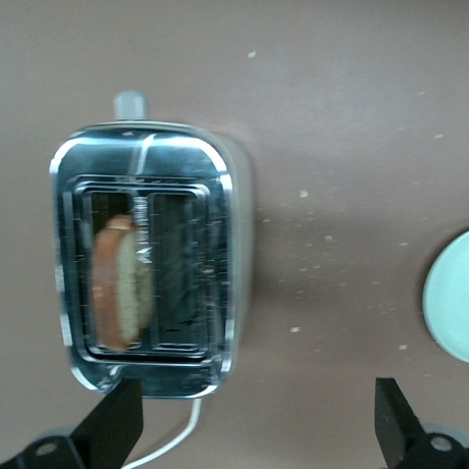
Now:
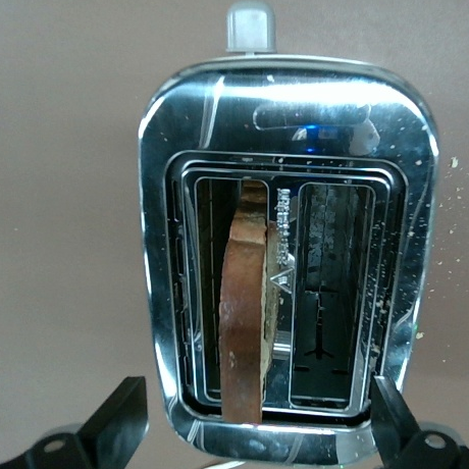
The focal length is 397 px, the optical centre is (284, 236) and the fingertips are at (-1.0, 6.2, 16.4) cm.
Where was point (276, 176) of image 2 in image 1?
[136, 190]
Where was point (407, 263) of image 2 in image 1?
[219, 241]
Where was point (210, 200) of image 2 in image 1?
[105, 209]
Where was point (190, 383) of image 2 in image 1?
[85, 336]
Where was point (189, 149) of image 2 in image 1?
[83, 174]
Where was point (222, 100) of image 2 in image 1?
[102, 145]
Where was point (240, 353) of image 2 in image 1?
[108, 296]
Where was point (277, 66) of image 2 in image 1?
[134, 127]
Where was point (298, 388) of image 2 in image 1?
[165, 339]
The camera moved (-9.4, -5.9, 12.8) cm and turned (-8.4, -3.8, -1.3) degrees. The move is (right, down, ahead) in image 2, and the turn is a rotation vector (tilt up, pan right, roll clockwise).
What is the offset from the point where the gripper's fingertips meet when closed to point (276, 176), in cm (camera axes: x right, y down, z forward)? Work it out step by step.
Same point in image 1: (136, 190)
Lens distortion: small
Without the rotation = (136, 190) rotated by (8.4, 3.8, 1.3) degrees = (163, 128)
Disparity in x = 163 − 276 = -113 px
Pixels from centre = 163 − 284 = -121 px
Depth = (focal length × move right − pixels from centre × move ahead) ÷ disparity = (397 × (-9.4) − (-121) × 12.8) ÷ (-113) = (-3731.8 − (-1548.8)) ÷ (-113) = -2183 ÷ (-113) = 19.3 cm
Right of the camera = (x − centre x) × depth ÷ focal length = (276 − 284) × 19.3 ÷ 397 = -0.4 cm
Down from the camera = (y − centre y) × depth ÷ focal length = (176 − 236) × 19.3 ÷ 397 = -2.9 cm
Offset = (right, down, depth) − fingertips = (-0.4, -2.9, 19.3) − (-1.0, 6.2, 16.4) = (0.6, -9.1, 2.9) cm
Is that point where the fingertips would close? no
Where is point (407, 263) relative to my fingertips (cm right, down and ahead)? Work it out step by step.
Same point in image 1: (219, 241)
Lens distortion: small
Without the rotation = (219, 241) rotated by (8.4, 3.8, 1.3) degrees = (246, 181)
Disparity in x = 246 − 407 = -161 px
Pixels from centre = 246 − 284 = -38 px
Depth = (focal length × move right − pixels from centre × move ahead) ÷ disparity = (397 × (-9.4) − (-38) × 12.8) ÷ (-161) = (-3731.8 − (-486.4)) ÷ (-161) = -3245.4 ÷ (-161) = 20.2 cm
Right of the camera = (x − centre x) × depth ÷ focal length = (407 − 284) × 20.2 ÷ 397 = 6.3 cm
Down from the camera = (y − centre y) × depth ÷ focal length = (263 − 236) × 20.2 ÷ 397 = 1.4 cm
Offset = (right, down, depth) − fingertips = (6.3, 1.4, 20.2) − (-1.0, 6.2, 16.4) = (7.3, -4.8, 3.8) cm
Is that point where the fingertips would close? no
